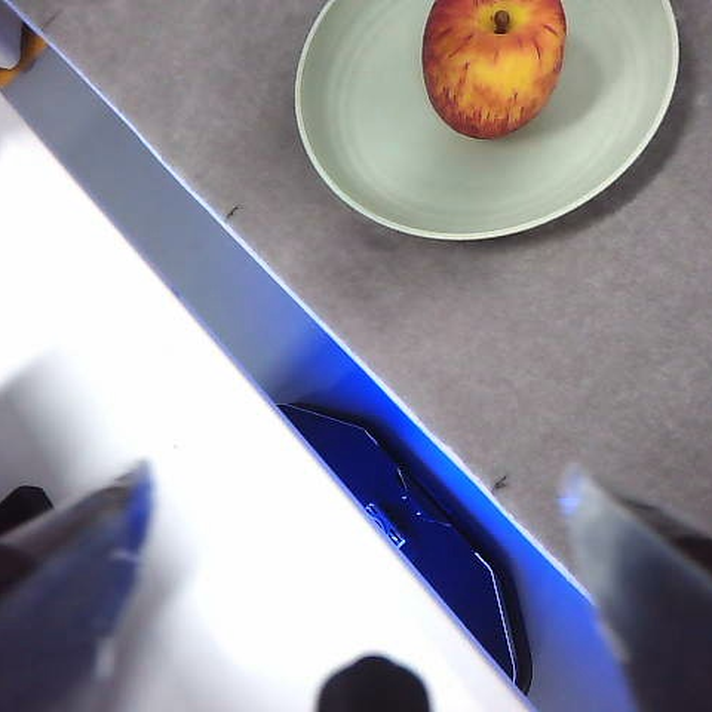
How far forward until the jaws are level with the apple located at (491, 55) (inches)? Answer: about 8.6 in
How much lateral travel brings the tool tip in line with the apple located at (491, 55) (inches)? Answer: right: 2.3 in
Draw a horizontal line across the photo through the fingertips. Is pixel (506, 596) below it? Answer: yes
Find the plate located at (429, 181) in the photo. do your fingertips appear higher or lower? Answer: lower
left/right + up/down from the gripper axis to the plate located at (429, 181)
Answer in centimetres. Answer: right: 3.7 cm; up: 2.7 cm
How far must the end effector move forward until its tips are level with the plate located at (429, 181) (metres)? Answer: about 0.264 m
